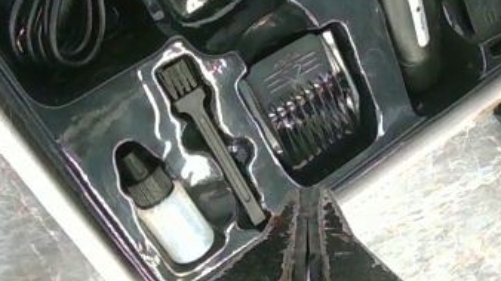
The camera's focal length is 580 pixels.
real length of the black cap: 23 millimeters
the small black brush @ [183, 85] distance from the black cap @ [147, 184]: 41 millimeters
camera-to-small black brush @ [183, 85] distance: 219 millimeters
the black cap_width: 15 millimeters
